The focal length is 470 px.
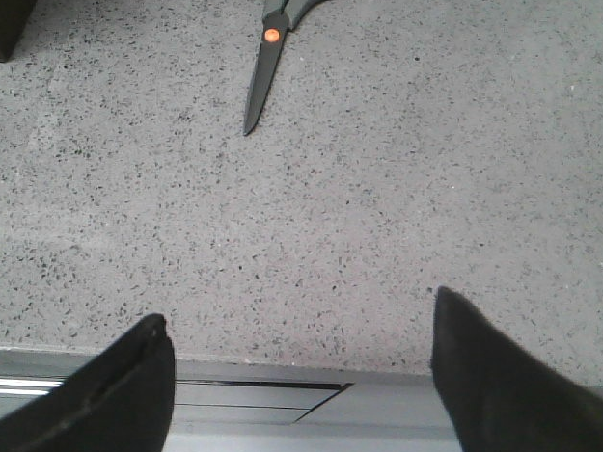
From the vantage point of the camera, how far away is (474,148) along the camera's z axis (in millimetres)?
307

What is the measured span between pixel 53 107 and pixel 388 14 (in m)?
0.240

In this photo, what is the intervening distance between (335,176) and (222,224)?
0.074 m

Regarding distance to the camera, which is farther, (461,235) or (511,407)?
(461,235)

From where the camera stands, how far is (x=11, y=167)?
262 mm

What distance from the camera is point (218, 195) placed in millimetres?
270

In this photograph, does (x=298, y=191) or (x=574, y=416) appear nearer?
(x=574, y=416)

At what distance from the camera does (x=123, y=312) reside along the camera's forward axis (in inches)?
9.29

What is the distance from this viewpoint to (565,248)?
0.928 feet

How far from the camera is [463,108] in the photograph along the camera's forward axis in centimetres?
32.1

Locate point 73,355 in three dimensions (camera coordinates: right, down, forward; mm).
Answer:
(-107, 61, 226)

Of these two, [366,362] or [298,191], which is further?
[298,191]

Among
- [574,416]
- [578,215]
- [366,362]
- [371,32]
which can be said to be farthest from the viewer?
[371,32]

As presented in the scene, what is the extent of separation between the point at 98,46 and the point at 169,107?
0.066m

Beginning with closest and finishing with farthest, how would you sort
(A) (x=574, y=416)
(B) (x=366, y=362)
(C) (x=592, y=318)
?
(A) (x=574, y=416)
(B) (x=366, y=362)
(C) (x=592, y=318)

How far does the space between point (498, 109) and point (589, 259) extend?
0.113 meters

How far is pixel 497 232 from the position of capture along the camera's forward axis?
0.282 m

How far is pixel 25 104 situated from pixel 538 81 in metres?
0.339

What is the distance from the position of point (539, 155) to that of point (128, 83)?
0.874 ft

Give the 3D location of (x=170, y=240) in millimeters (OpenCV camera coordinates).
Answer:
(-70, 8, 255)

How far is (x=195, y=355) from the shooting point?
9.12 inches

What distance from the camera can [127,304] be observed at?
0.238 metres

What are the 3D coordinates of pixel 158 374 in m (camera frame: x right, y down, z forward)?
(-0.031, 0.032, 0.105)
